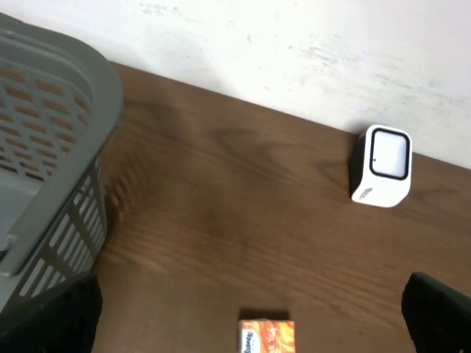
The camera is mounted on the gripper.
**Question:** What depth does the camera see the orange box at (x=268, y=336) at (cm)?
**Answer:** About 40.5cm.

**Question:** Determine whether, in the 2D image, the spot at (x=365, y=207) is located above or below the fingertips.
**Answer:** Above.

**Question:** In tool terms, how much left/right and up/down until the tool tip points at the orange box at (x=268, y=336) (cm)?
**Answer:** 2.4cm right, 28.9cm down.

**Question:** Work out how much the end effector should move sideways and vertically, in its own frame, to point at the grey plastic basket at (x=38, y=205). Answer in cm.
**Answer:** 14.1cm left, 3.8cm down.

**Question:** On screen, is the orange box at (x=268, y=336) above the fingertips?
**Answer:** No.

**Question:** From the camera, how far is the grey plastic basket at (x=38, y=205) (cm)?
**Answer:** About 21.2cm.

